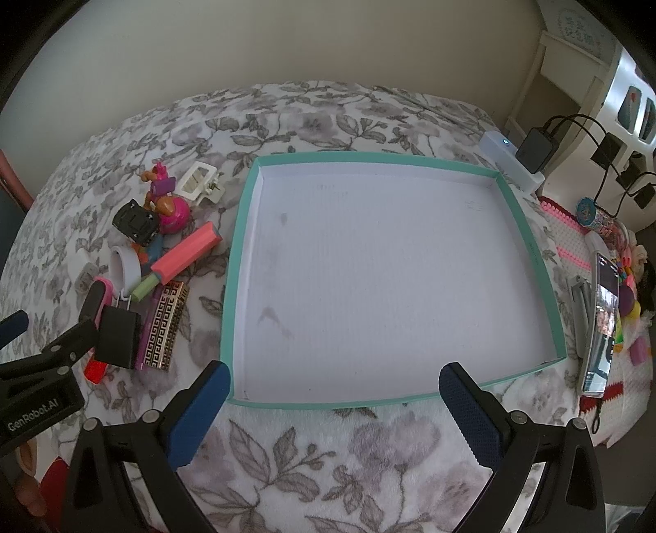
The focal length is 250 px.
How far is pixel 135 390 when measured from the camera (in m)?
0.166

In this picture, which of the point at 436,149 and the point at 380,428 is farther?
the point at 436,149

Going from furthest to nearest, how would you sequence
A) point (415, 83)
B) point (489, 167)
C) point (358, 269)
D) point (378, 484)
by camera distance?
point (415, 83) > point (489, 167) > point (358, 269) > point (378, 484)

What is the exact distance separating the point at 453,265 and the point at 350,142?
0.205m

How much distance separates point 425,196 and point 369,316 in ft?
0.494

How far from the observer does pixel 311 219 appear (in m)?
0.233

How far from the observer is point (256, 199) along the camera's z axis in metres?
0.236

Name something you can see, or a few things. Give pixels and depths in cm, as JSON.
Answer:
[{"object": "bare teal tray", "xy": [238, 245], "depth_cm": 19.4}]

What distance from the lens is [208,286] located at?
0.683 ft

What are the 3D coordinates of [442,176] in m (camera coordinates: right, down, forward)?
(0.130, -0.133, 0.257)

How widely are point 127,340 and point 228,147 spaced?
0.271 meters

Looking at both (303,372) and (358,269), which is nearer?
(303,372)

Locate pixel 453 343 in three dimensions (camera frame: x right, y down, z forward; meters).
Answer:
(0.100, 0.045, 0.188)

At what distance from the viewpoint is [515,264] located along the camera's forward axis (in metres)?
0.220

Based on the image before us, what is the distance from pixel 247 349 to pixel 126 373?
0.444ft

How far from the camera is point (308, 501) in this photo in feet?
0.458

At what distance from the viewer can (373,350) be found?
18.7 centimetres

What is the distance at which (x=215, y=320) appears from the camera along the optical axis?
0.196m
